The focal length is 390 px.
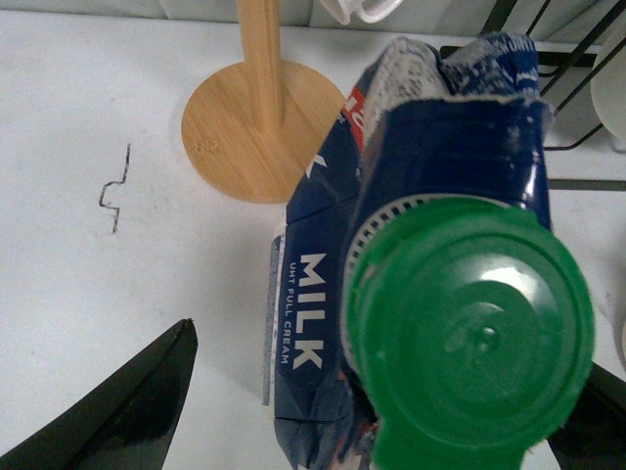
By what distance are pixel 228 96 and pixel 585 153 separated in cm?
27.9

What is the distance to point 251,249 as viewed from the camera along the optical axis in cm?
26.1

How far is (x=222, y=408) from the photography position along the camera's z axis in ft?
0.731

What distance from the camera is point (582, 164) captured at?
0.978ft

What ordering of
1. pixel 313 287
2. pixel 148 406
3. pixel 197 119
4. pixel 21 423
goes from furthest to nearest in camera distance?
pixel 197 119, pixel 21 423, pixel 313 287, pixel 148 406

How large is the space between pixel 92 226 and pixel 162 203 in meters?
0.048

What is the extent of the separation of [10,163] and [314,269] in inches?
10.55

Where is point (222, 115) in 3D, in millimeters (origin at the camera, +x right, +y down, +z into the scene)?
(-66, -92, 284)

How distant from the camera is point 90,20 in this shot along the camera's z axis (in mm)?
330

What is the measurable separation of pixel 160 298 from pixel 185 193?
0.247 ft

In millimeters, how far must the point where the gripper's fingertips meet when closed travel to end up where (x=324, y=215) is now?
41

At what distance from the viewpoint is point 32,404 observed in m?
0.219

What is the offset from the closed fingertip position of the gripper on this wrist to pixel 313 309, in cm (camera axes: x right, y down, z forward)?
(-0.9, 0.1, 2.6)

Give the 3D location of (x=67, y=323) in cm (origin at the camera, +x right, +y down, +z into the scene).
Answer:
(-15.0, 5.0, 23.7)

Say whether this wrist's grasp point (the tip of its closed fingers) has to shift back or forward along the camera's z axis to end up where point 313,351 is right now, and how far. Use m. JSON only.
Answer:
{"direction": "forward", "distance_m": 0.020}

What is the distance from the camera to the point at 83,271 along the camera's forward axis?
0.817 feet

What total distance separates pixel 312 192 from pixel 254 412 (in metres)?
0.148

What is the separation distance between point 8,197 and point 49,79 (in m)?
0.105

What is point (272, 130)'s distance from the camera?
0.903 feet

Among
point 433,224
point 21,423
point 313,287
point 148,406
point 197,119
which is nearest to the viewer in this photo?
point 433,224

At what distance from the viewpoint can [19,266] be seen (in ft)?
0.813

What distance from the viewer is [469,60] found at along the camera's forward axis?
6.4 centimetres

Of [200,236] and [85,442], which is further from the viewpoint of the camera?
[200,236]

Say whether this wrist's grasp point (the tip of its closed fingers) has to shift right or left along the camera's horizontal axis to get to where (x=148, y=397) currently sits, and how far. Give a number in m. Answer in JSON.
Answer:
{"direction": "left", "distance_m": 0.041}

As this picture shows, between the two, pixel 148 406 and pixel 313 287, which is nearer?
pixel 148 406

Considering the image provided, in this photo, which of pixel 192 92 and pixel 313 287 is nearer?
pixel 313 287

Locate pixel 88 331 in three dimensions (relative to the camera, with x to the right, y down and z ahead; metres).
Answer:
(-0.136, 0.055, 0.235)
